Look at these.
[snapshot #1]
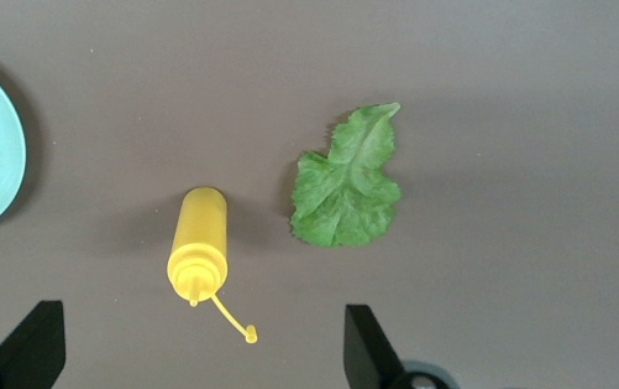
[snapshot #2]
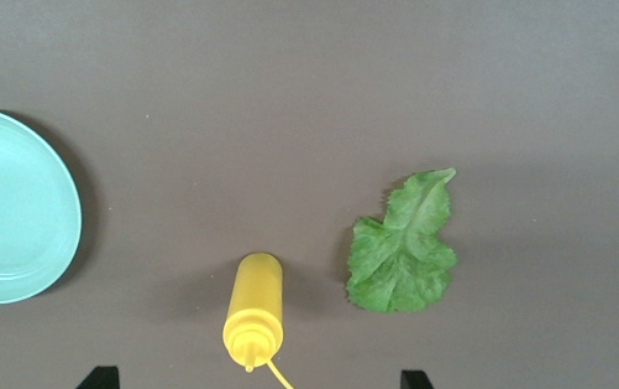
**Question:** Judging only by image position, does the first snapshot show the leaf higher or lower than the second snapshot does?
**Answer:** higher

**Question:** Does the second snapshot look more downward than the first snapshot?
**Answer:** no

